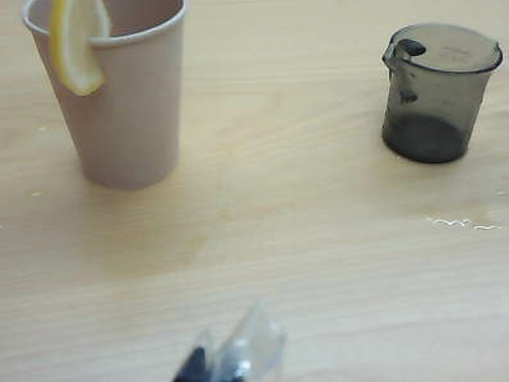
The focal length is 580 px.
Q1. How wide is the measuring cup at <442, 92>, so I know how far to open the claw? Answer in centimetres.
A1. That'd be about 5.0 centimetres.

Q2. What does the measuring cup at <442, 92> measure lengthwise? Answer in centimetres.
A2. Probably 8.1 centimetres.

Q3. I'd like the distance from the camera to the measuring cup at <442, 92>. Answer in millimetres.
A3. The measuring cup at <442, 92> sits about 301 millimetres away.

